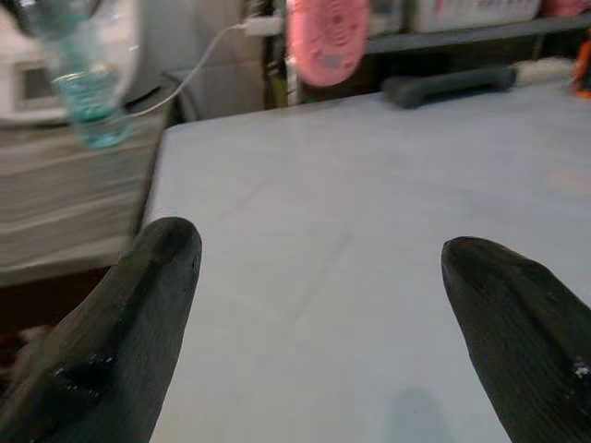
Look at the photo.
- What distance separates the surface at (341, 73) from the camera? Measure in inches. Digits only.
= 21.4
- In this image, is the surface at (271, 289) over 20 inches away from the camera? (Y/N)
= N
- Along the viewing direction, how far away is the surface at (398, 201)? Measure in inches. Digits only.
= 12.8
- Give me the depth of the surface at (296, 341). Measure in inches. Digits only.
= 8.2
- The surface at (296, 341) is how far from the surface at (398, 201)? Measure in inches. Digits only.
= 6.6
- What's the front-to-back distance from the surface at (266, 359) to the surface at (228, 205), relative to the camera? Measure in inches. Digits only.
= 6.0
- Tell me the distance between the camera and the surface at (247, 357). Measure in inches. Digits only.
= 7.9
